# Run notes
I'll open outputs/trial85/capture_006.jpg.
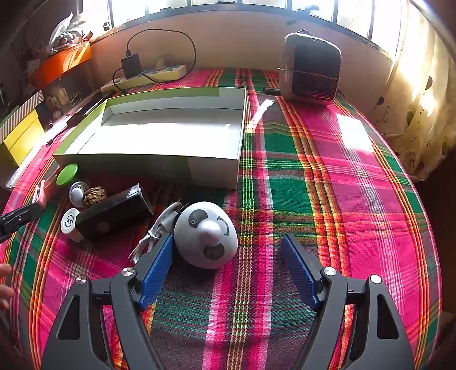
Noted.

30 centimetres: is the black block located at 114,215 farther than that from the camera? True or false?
False
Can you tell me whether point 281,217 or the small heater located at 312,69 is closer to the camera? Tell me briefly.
Point 281,217, I think.
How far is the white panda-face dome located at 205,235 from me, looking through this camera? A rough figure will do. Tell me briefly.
Depth: 10 centimetres.
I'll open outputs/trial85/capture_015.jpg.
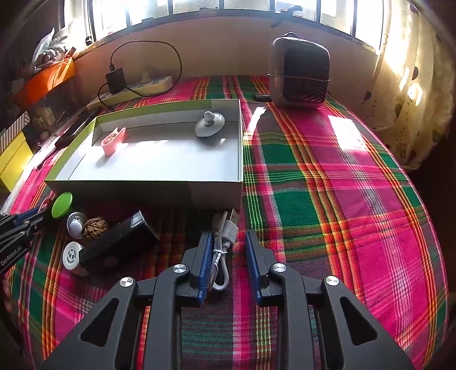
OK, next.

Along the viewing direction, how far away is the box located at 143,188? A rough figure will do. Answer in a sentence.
I'd say 12 centimetres.
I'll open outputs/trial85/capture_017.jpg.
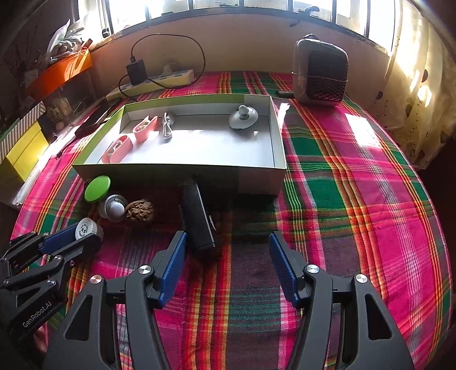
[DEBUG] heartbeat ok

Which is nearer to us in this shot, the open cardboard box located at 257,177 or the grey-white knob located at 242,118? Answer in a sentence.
The open cardboard box sits closer.
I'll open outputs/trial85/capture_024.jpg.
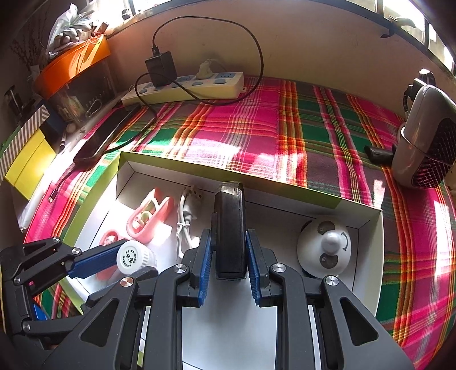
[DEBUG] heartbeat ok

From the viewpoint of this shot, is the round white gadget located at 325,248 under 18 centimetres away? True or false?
True
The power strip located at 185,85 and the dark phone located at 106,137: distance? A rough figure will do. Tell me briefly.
Approximately 16 centimetres.
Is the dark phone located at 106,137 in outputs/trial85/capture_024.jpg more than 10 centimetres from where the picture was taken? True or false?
True
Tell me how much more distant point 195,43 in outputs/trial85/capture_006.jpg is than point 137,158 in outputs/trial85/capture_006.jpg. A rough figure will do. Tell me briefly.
Just about 24 centimetres.
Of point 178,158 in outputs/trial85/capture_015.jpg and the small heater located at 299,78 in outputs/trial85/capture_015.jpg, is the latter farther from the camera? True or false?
True
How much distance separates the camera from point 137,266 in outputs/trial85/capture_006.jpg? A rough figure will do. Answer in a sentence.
That's 7 centimetres.
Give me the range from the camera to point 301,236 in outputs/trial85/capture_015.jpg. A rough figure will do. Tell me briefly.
Somewhere near 13 centimetres.
